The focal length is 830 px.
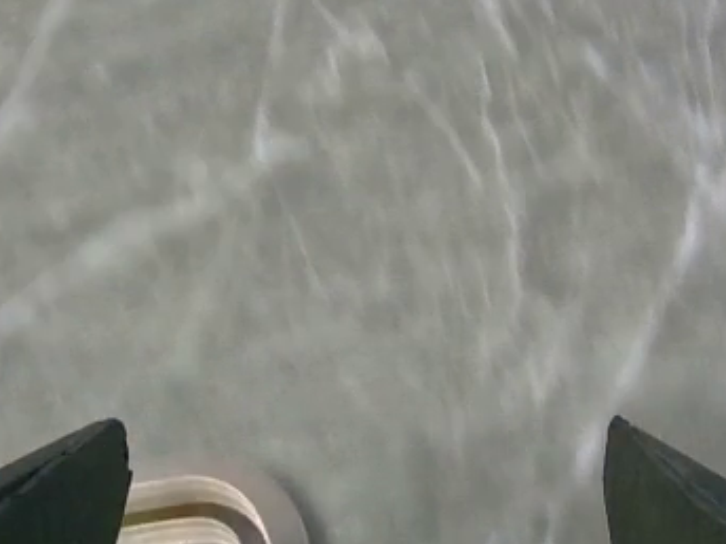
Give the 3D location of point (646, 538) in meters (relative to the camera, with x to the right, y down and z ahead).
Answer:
(0.042, 0.039, 0.118)

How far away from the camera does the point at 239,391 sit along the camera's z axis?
0.287m

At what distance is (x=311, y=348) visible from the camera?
11.53 inches

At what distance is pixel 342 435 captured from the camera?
274 mm

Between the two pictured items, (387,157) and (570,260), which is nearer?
(570,260)

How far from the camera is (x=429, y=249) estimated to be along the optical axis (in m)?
0.311

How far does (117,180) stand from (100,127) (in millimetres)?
32

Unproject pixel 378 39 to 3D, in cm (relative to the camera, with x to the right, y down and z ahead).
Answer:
(0.7, -10.3, 37.6)

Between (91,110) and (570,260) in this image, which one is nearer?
(570,260)

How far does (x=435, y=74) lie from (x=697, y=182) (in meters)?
0.117

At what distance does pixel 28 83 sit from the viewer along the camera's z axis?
38.5cm

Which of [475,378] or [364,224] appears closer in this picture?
[475,378]

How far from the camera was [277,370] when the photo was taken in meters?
0.290

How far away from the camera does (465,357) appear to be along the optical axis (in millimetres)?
285

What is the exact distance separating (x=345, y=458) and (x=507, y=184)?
0.126 m

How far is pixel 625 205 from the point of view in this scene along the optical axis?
31.3 centimetres

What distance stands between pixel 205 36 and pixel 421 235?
0.151 metres

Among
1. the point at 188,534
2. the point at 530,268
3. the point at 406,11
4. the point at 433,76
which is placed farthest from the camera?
the point at 406,11

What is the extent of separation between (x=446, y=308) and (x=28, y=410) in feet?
0.498

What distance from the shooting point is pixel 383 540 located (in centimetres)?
25.3

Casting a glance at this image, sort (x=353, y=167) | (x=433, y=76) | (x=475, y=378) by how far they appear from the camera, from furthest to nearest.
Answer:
(x=433, y=76)
(x=353, y=167)
(x=475, y=378)

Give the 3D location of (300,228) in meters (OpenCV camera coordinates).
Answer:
(-0.024, -0.016, 0.323)

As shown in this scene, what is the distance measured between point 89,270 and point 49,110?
92 mm
